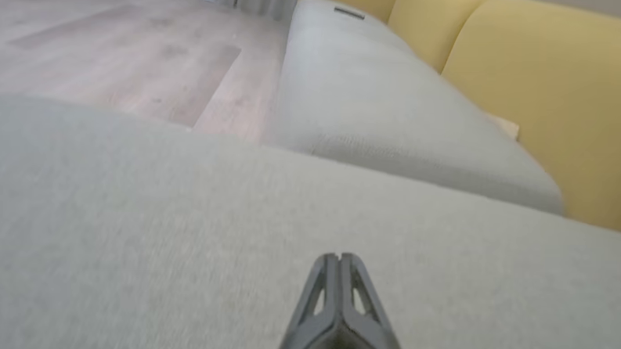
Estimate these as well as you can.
Find the distance between the yellow backrest at (619, 106) and the camera.
1: 28.9 inches
2: 18.5 inches
-> 1
Find the distance between the point at (194, 217) and the camera.
1: 10.9 inches
2: 20.8 inches
-> 1
Find the distance between the point at (266, 23) and the camera.
1: 132.2 inches
2: 43.1 inches
3: 75.5 inches
-> 1
Find the distance between the point at (529, 21) and the camera.
1: 45.6 inches
2: 76.3 inches
3: 27.3 inches
4: 127.7 inches
-> 1
Find the distance between the point at (295, 224) and the camera.
1: 19.9 inches
2: 11.8 inches
3: 6.9 inches
-> 2
Find the distance between the point at (185, 178) and the camera.
1: 6.1 inches
2: 12.6 inches
3: 26.3 inches
-> 2
What's the distance from my viewpoint to the point at (585, 96)?
1: 32.8 inches
2: 57.7 inches
-> 1
